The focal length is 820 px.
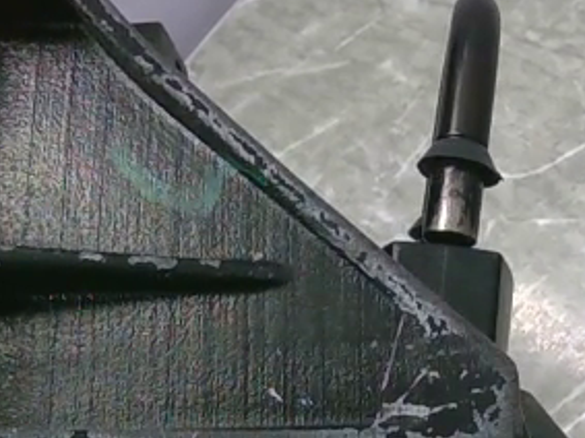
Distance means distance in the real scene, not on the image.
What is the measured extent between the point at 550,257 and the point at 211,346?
1.086ft

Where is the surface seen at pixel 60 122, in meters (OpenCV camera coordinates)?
(-0.031, -0.013, 0.120)

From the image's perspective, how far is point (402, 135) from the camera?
0.48 metres

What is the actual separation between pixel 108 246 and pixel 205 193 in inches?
0.58

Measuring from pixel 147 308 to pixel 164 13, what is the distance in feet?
1.71

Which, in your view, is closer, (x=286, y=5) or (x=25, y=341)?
(x=25, y=341)

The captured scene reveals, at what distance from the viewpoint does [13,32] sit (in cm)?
12.3

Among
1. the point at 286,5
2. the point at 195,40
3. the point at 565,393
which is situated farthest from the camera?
the point at 195,40

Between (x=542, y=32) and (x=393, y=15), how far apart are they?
0.326 ft

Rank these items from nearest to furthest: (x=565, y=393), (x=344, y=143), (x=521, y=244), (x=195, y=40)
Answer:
(x=565, y=393) → (x=521, y=244) → (x=344, y=143) → (x=195, y=40)

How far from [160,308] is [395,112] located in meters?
0.40

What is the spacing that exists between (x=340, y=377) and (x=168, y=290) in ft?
0.08

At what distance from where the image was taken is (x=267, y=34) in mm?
566

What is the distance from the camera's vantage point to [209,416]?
10.5 centimetres

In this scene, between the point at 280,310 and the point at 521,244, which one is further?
the point at 521,244

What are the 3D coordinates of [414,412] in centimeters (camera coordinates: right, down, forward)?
(1.6, 2.6, 10.6)

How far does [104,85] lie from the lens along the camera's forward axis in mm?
121

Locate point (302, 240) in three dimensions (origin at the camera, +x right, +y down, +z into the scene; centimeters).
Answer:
(0.2, 0.3, 11.2)

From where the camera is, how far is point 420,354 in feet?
0.35

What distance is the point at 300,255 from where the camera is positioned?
4.39 inches

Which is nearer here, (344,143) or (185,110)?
(185,110)

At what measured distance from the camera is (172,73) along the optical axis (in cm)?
12.0

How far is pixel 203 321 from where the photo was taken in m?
0.11
